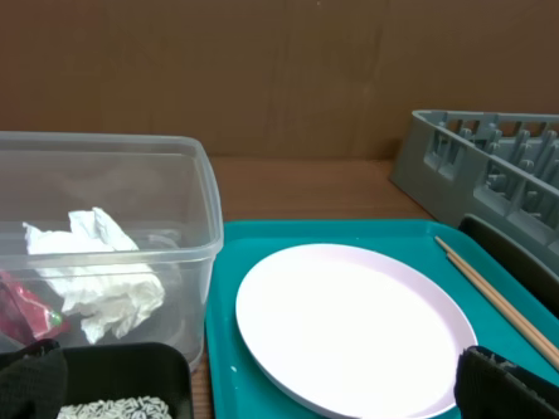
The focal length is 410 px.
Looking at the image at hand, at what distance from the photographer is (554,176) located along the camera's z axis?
0.49m

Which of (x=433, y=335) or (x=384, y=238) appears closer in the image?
(x=433, y=335)

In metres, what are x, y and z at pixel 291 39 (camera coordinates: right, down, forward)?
(0.016, -0.231, 0.561)

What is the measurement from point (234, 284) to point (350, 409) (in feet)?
0.48

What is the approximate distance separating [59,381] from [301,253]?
1.004ft

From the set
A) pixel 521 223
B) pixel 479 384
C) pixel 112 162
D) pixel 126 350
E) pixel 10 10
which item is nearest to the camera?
pixel 479 384

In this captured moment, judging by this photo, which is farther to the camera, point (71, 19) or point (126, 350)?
point (71, 19)

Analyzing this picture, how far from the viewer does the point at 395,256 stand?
0.44 m

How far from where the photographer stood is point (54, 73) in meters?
0.52

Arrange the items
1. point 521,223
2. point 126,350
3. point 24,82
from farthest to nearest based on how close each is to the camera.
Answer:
point 24,82 > point 521,223 > point 126,350

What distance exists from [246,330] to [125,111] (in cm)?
39.3

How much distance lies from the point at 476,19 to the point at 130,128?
52.6cm

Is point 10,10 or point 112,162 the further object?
point 10,10

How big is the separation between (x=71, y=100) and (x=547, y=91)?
0.75 m

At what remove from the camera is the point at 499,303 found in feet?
1.26

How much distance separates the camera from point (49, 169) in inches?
13.99

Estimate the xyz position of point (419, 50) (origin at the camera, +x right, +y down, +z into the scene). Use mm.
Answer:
(206, -233, 613)

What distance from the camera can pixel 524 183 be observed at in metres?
0.42

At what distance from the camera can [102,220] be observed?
36.1 cm

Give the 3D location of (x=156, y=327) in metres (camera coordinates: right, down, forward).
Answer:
(-0.078, 0.076, 0.256)

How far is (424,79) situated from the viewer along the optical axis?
0.64m

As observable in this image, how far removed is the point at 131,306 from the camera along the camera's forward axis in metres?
0.25

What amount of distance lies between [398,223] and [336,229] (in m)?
0.08
